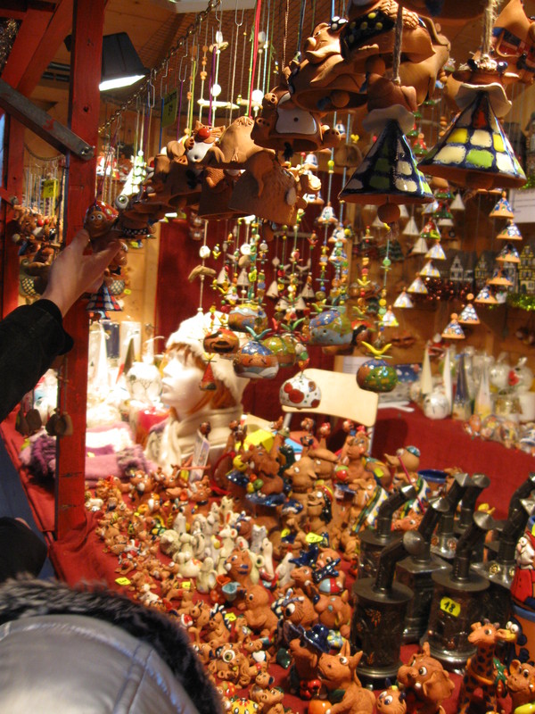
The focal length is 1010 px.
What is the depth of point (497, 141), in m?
1.24
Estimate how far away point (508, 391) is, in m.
3.11
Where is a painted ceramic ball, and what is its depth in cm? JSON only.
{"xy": [255, 361], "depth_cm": 204.3}
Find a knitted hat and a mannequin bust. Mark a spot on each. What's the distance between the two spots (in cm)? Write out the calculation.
Knitted hat: at (194, 343), depth ~ 253.1 cm
Mannequin bust: at (193, 398), depth ~ 254.9 cm
Offset across the image ~ 13.9 cm
Depth offset = 254.9 - 253.1 = 1.8 cm
Distance = sqrt(offset across the image**2 + depth offset**2) = sqrt(13.9**2 + 1.8**2) = 14.0 cm
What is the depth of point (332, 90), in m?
1.29
